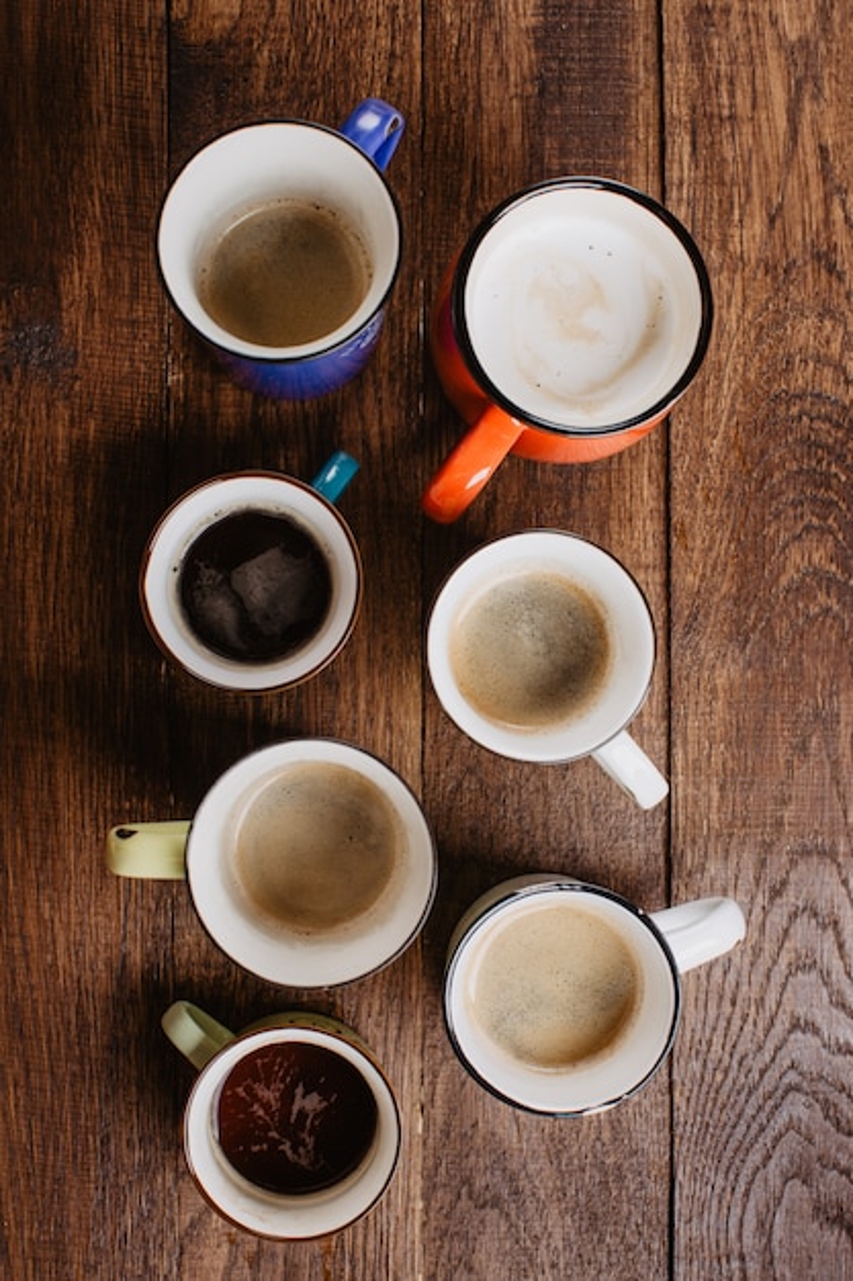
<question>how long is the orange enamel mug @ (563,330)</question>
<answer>13.7cm</answer>
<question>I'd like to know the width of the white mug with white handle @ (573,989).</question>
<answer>11.2cm</answer>
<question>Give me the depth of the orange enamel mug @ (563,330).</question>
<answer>66.6cm</answer>
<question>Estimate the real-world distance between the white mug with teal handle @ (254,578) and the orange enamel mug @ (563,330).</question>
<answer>14.1cm</answer>
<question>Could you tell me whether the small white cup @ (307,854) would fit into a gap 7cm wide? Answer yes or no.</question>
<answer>no</answer>
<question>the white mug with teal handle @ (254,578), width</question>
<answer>9.4cm</answer>
